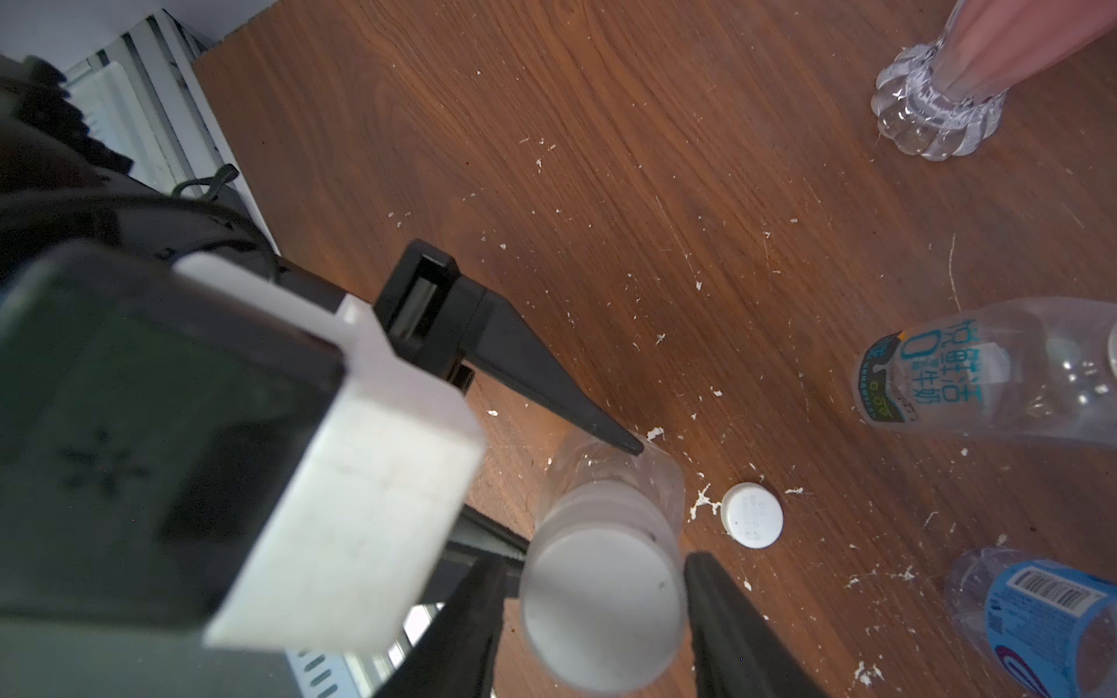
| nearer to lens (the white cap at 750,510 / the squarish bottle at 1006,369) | The squarish bottle |
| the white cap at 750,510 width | 4.3 centimetres |
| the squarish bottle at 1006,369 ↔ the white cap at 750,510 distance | 15.8 centimetres |
